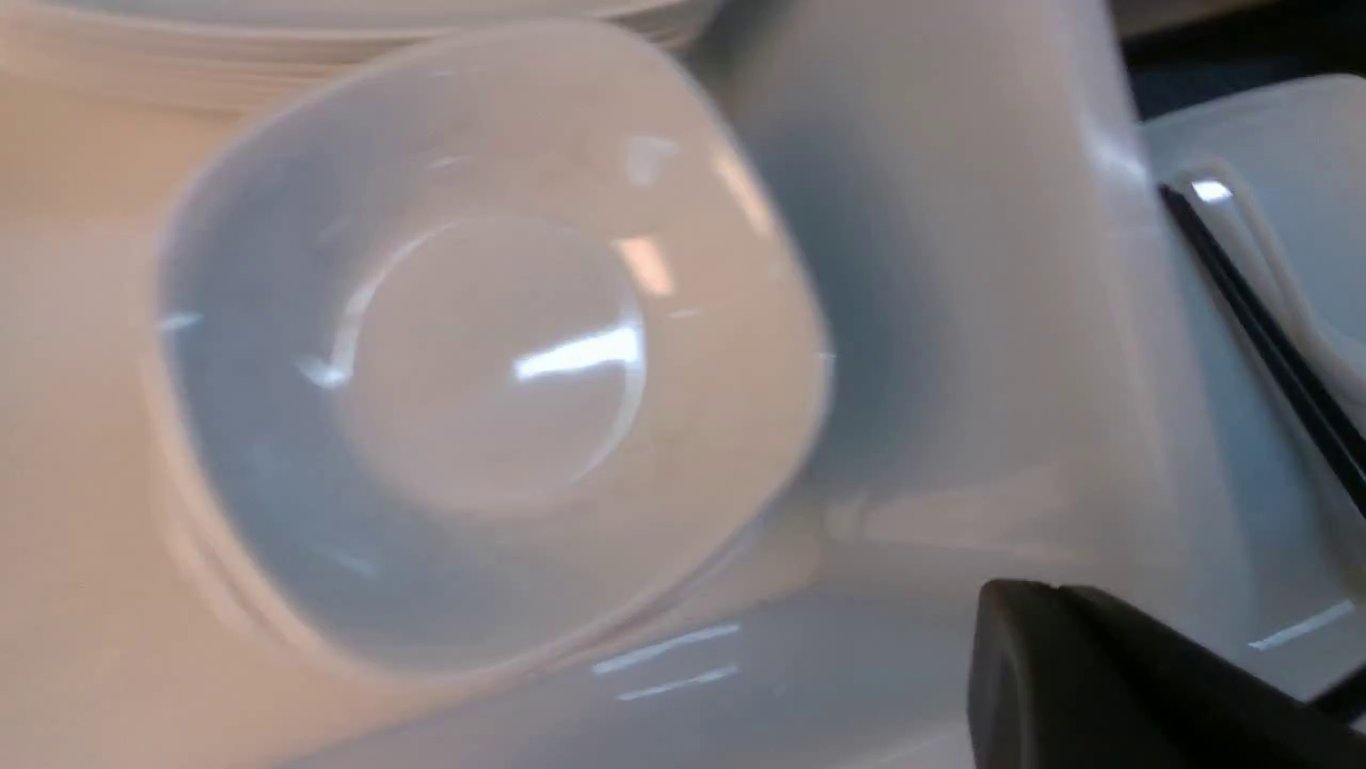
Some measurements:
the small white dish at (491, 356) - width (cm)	12
